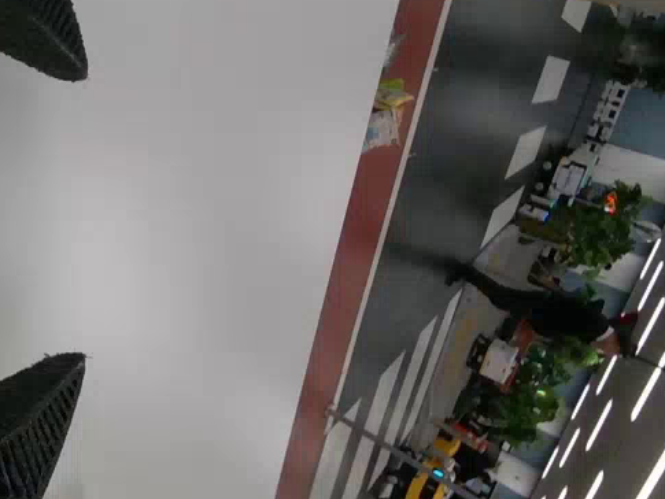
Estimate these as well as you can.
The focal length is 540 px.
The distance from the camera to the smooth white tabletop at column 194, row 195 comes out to 38 cm.
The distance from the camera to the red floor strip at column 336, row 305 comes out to 338 cm.
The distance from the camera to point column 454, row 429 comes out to 893 cm.
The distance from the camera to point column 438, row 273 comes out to 537 cm.
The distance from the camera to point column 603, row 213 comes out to 906 cm.
